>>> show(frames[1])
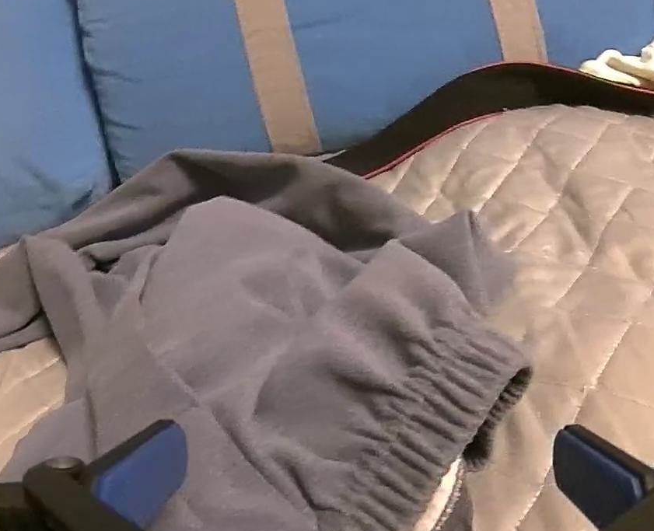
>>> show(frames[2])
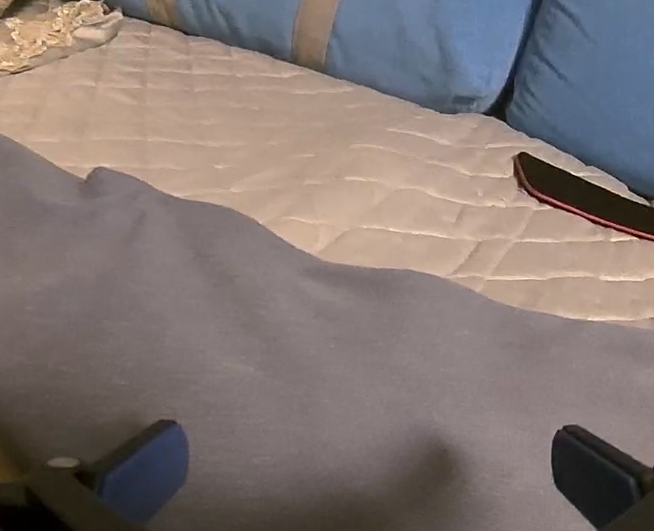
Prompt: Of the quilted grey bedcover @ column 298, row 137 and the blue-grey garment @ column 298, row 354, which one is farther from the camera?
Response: quilted grey bedcover

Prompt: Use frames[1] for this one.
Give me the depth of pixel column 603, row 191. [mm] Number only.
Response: 345

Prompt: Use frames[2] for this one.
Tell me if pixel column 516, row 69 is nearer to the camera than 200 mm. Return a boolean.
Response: False

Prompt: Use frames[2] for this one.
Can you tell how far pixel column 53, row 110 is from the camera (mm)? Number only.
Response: 422

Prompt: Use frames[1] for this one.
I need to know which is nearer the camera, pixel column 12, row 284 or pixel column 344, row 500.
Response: pixel column 344, row 500

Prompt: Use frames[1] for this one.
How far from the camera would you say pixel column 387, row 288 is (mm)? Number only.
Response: 225

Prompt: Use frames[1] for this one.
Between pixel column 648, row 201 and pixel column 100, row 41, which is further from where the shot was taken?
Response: pixel column 100, row 41

